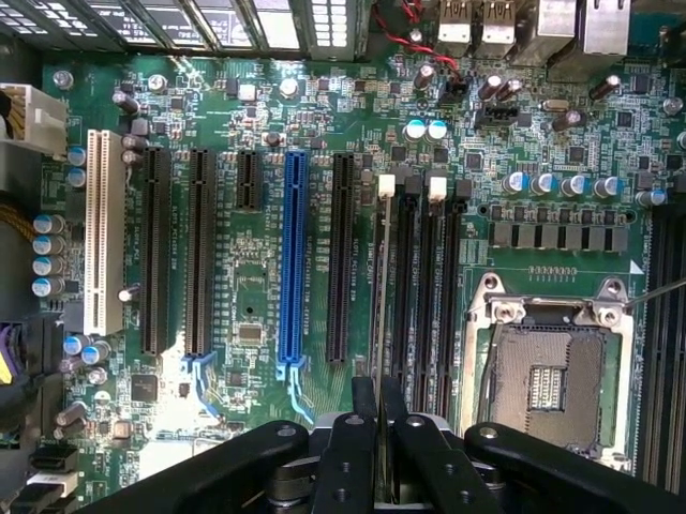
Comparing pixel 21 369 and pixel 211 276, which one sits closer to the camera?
pixel 21 369

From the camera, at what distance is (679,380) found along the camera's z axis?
187 millimetres

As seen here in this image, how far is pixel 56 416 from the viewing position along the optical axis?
0.19 meters

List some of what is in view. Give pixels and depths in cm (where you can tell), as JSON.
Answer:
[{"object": "empty processor socket", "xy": [547, 375], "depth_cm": 18.9}, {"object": "ram", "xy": [382, 289]}, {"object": "white latch", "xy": [387, 184], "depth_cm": 17.0}]

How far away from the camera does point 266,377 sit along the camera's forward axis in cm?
19.1

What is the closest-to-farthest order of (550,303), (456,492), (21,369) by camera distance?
(456,492) → (21,369) → (550,303)

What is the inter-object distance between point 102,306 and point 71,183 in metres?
0.06

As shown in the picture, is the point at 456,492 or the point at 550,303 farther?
the point at 550,303

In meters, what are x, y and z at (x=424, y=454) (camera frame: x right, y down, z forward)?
(0.018, 0.043, 0.093)

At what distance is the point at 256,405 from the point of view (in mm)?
191

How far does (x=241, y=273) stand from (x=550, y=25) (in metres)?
0.16

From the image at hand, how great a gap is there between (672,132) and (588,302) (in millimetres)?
85

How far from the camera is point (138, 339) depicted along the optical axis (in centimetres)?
19.0

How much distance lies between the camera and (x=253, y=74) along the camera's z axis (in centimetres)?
18.6

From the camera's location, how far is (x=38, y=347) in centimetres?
17.3

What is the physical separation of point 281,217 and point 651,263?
0.549ft

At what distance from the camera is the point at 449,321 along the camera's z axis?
18.7cm

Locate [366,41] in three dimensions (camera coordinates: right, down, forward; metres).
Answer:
(0.010, -0.090, 0.172)
